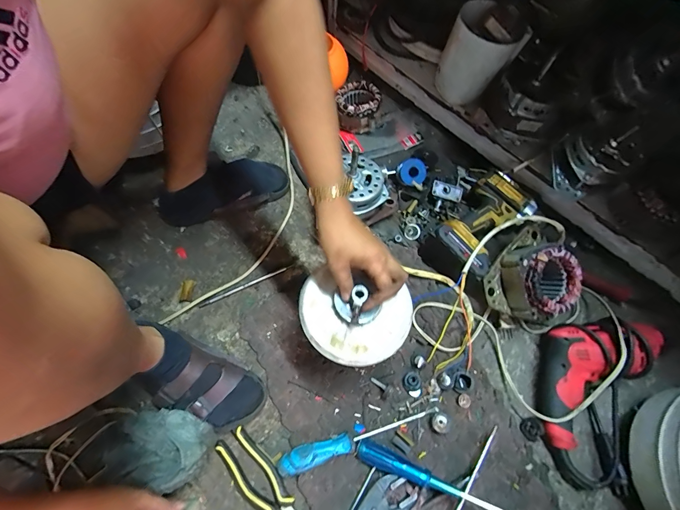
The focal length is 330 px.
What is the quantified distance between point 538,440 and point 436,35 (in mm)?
785

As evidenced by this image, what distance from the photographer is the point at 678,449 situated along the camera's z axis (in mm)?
413

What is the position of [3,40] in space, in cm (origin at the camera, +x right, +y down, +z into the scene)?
(-18.4, -11.7, 17.9)

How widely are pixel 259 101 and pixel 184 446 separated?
732 mm

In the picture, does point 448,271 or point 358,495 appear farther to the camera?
point 448,271

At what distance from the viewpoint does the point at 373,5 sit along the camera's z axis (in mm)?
710

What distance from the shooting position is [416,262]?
610 millimetres

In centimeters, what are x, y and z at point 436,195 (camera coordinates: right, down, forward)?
(19.6, -12.0, 66.8)

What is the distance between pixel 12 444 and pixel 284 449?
41.2cm

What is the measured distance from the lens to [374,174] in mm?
588

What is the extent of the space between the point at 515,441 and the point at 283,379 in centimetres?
36.9

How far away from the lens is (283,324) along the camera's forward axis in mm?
571

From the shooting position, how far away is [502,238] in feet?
2.088

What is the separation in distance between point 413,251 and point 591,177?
1.067 ft

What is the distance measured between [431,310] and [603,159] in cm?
38.5

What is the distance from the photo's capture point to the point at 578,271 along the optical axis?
1.713 feet

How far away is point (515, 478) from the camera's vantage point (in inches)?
18.91

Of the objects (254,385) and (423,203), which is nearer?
(254,385)

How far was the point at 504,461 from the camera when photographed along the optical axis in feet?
1.602

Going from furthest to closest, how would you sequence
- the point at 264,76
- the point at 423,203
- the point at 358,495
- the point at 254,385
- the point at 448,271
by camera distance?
the point at 423,203, the point at 448,271, the point at 254,385, the point at 358,495, the point at 264,76

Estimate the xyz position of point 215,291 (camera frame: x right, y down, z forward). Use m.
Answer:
(-0.228, 0.066, 0.603)

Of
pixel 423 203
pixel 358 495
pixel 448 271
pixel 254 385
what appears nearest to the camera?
pixel 358 495

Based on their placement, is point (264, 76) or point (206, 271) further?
point (206, 271)
